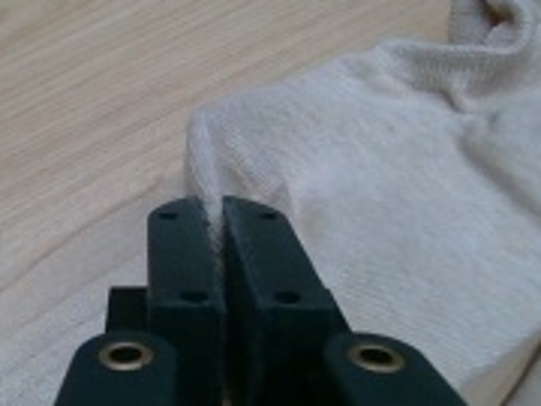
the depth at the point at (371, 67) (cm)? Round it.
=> The depth is 17cm.
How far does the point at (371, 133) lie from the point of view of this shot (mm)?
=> Maybe 158mm.
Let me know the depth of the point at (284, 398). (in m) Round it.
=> The depth is 0.08m.
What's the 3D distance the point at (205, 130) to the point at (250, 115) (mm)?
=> About 13mm.
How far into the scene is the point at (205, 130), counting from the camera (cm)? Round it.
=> 15cm.
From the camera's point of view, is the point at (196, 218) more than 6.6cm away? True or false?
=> true
